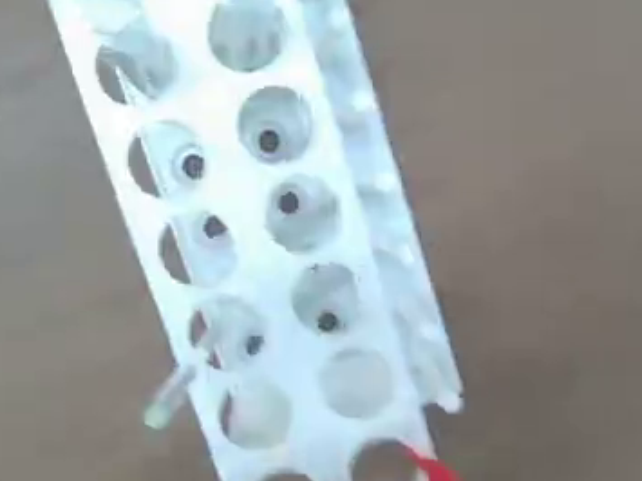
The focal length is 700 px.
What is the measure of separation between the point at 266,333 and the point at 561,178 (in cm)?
17.5

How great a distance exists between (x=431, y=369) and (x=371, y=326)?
0.10m

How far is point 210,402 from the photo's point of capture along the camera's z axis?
219 millimetres

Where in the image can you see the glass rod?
[170,396]

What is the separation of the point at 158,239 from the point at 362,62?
13.8 cm

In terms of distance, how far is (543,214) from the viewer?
0.33m

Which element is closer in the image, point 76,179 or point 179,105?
point 179,105

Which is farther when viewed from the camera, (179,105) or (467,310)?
(467,310)

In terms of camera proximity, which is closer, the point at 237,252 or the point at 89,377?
the point at 237,252

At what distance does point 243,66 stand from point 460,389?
0.612ft

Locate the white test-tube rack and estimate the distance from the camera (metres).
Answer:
(250,208), 0.214 metres

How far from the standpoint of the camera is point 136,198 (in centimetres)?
21.0

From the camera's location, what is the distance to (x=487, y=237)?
323mm

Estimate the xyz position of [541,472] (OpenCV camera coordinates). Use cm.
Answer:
(10.8, 11.4, 33.4)

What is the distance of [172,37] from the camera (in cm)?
20.9

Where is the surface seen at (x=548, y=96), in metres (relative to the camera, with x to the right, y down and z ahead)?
(0.103, -0.065, 0.321)

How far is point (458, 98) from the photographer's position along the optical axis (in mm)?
317

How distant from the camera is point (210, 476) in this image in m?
0.32

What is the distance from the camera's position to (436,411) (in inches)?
12.89
